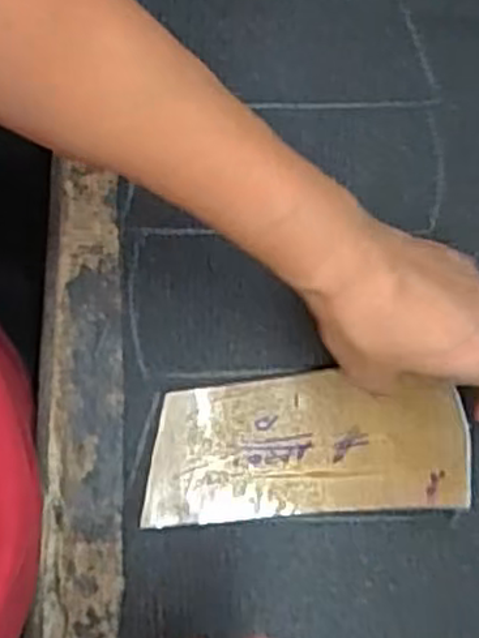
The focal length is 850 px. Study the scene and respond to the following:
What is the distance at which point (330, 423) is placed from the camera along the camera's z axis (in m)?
0.453

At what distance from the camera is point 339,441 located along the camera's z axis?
1.481ft

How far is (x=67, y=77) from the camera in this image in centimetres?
30.4

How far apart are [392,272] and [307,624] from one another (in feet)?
0.648

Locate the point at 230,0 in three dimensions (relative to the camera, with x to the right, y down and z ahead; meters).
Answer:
(-0.005, -0.189, 0.492)

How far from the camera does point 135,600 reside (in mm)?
446

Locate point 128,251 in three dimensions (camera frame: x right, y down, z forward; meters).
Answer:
(-0.061, -0.038, 0.470)

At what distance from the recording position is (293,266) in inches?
13.68

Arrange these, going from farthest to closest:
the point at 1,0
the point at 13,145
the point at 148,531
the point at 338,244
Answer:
the point at 13,145 → the point at 148,531 → the point at 338,244 → the point at 1,0

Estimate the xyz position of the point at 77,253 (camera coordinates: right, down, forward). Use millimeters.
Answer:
(-90, -37, 472)

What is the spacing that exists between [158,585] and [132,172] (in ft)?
0.726

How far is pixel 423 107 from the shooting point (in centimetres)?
48.7

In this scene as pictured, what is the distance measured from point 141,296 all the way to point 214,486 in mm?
107

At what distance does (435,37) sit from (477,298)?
0.200 m

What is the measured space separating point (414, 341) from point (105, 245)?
0.628 ft

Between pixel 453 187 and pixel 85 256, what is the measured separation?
211 mm

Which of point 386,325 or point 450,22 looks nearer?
point 386,325

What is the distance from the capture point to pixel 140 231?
0.471m

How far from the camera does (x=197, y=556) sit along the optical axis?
0.447 m

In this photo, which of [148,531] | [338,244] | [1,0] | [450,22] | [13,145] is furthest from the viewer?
[13,145]

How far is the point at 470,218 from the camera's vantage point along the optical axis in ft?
1.559

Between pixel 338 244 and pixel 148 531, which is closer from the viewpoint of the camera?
pixel 338 244

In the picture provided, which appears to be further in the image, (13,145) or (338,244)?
(13,145)
